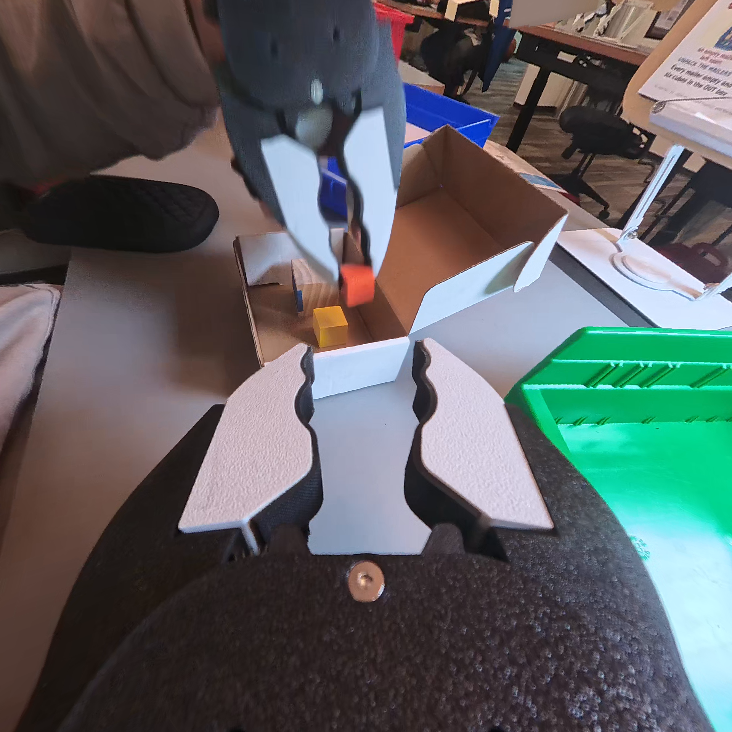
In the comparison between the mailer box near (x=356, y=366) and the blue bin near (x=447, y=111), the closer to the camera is the mailer box.
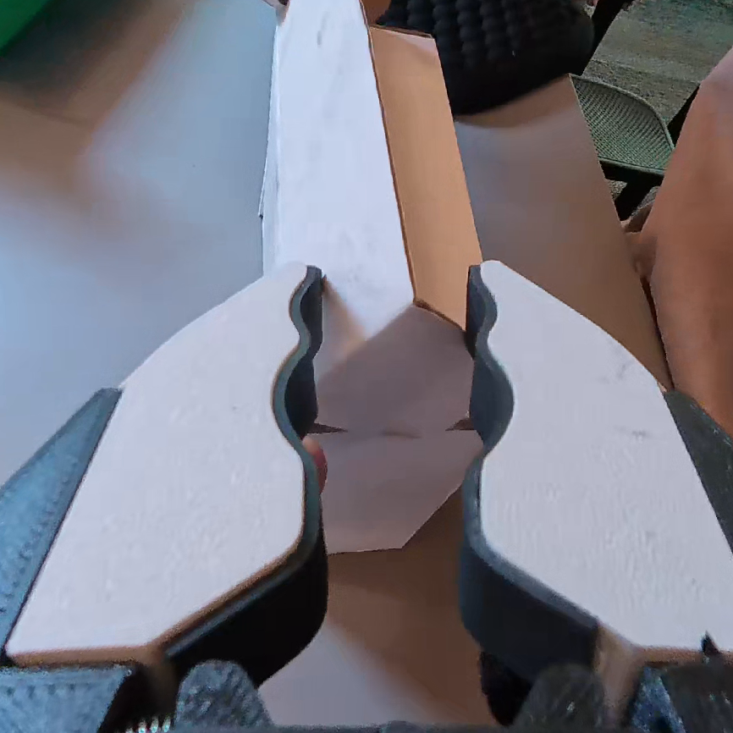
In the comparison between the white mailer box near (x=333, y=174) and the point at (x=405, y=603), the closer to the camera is the white mailer box near (x=333, y=174).
